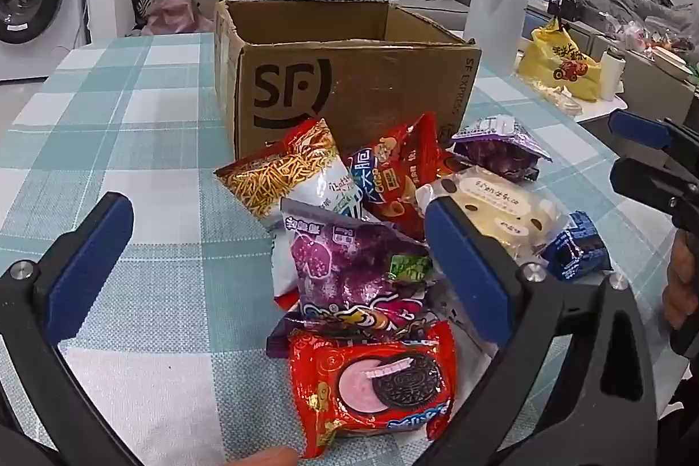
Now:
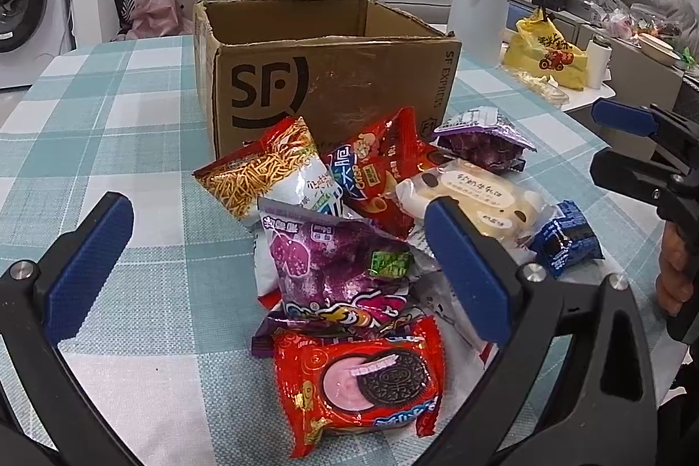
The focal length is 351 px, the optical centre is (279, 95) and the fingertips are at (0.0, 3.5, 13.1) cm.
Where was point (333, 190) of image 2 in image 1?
[354, 193]
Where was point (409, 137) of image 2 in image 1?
[429, 143]
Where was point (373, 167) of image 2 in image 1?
[393, 171]
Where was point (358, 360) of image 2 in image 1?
[373, 362]
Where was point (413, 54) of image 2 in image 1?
[434, 60]
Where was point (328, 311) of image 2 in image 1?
[347, 313]
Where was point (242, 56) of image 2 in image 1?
[266, 56]
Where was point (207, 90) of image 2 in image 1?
[228, 88]
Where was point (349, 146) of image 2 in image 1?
[369, 149]
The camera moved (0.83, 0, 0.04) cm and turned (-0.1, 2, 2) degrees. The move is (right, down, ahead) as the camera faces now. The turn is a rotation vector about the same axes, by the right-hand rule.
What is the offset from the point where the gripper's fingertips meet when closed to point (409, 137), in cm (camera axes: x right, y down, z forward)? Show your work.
In image 1: (429, 143)
Lens distortion: small
Corrected for the turn = (429, 143) rotated by (0.1, -2, -2) degrees = (416, 137)
Shift in x = 416 − 409 = 7 px, too small to triangulate
Depth ≈ 24.5 cm
Right of the camera ≈ 9.6 cm
Down from the camera ≈ 3.1 cm
Offset = (right, down, depth) − fingertips = (9.6, 3.1, 24.5) − (0.0, 3.5, 13.1) = (9.6, -0.4, 11.4) cm
Would the fingertips close on that exact spot? no
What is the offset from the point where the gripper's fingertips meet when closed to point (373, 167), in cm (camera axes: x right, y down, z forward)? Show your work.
In image 1: (393, 171)
Lens distortion: small
Corrected for the turn = (393, 171) rotated by (0.1, -2, -2) degrees = (382, 166)
Shift in x = 382 − 373 = 9 px, too small to triangulate
Depth ≈ 24.8 cm
Right of the camera ≈ 6.9 cm
Down from the camera ≈ 5.3 cm
Offset = (right, down, depth) − fingertips = (6.9, 5.3, 24.8) − (0.0, 3.5, 13.1) = (6.9, 1.8, 11.7) cm
Would the fingertips close on that exact spot? no
